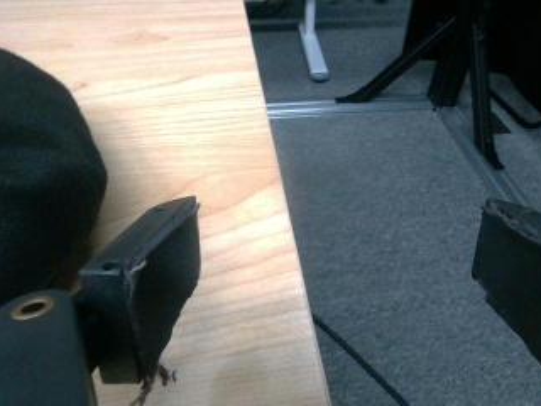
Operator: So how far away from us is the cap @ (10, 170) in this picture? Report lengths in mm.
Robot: 108
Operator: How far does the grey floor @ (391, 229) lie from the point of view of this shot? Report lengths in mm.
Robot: 912
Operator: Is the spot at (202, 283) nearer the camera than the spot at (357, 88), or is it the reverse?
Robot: spot at (202, 283)
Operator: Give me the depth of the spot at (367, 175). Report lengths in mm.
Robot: 1052
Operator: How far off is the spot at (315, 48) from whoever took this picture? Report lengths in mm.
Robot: 1508
